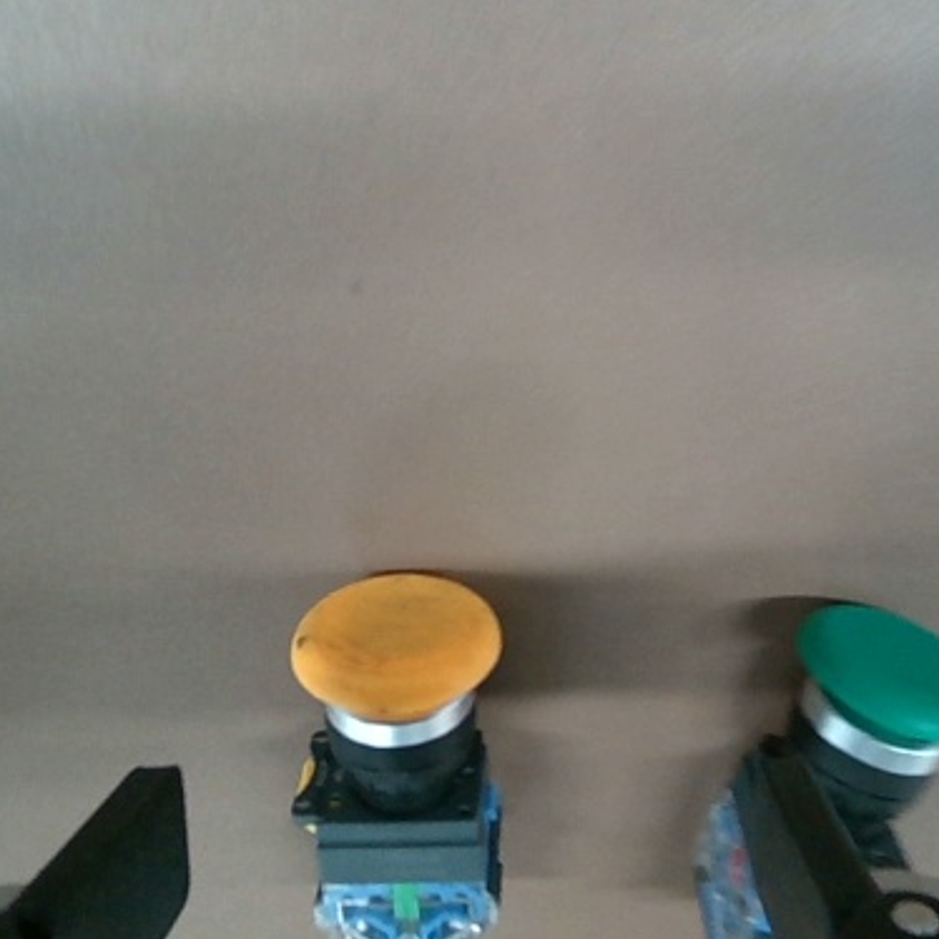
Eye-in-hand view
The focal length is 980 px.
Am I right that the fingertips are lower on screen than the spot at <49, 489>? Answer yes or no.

Yes.

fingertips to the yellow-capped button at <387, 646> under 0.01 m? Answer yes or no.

no

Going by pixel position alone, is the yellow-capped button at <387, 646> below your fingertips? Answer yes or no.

No.

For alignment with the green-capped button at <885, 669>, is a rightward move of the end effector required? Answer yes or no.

yes

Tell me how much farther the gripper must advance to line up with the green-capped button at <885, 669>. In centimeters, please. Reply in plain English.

For the fingertips to be even with the green-capped button at <885, 669>, the arm must advance 2.3 cm.

